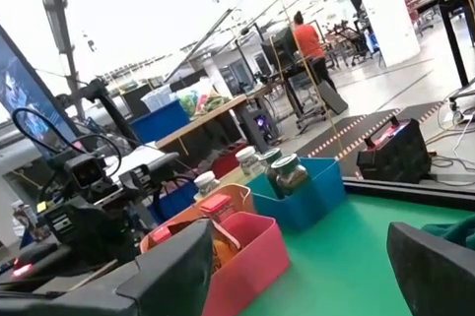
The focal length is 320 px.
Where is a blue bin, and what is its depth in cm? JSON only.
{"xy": [156, 124], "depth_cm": 245.3}
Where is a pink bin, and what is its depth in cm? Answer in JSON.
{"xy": [250, 272], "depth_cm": 39.9}
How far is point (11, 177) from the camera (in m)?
4.088
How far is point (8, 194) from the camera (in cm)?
403.8
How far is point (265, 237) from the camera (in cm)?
40.8
